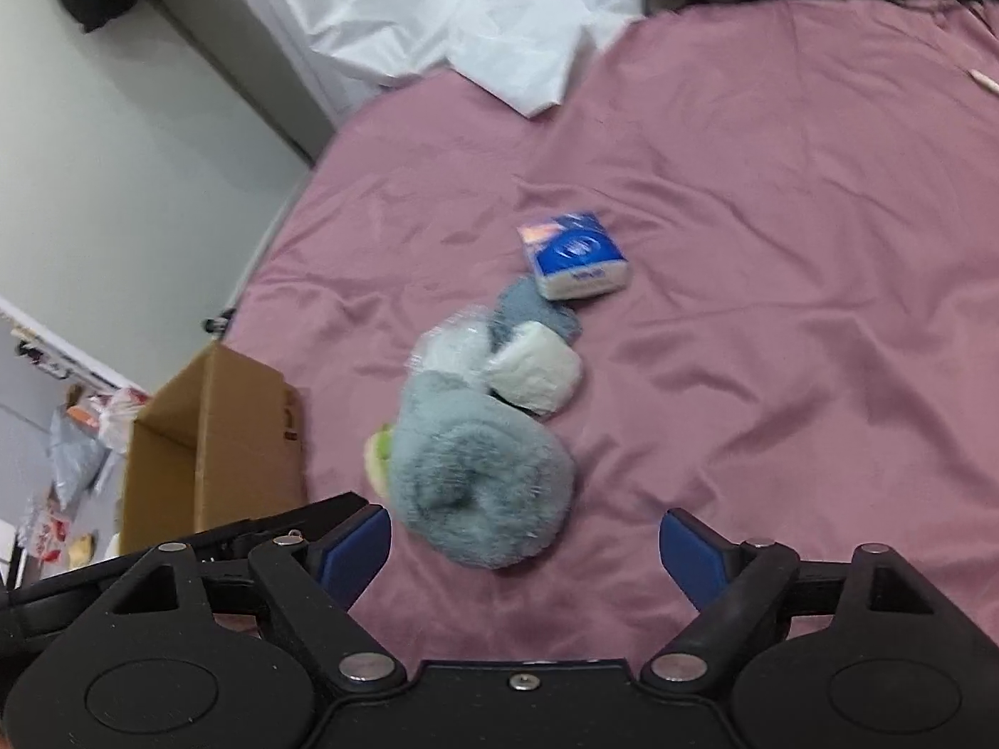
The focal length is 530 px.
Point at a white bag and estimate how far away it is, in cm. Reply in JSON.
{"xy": [365, 1], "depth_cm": 59.0}
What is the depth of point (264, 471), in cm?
34.2
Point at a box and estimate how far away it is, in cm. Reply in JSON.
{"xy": [215, 455], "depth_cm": 31.0}
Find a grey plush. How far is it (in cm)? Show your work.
Pixel: (480, 480)
Opposite edges: (392, 435), (560, 526)
Apparent size = √((560 − 392)² + (526 − 435)²) = 191 px
True size ≈ 8.8 cm
Depth = focal length × true size / apparent size = 530 × 8.8 / 191 = 24.4 cm
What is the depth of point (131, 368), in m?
1.16
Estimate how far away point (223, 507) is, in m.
0.30
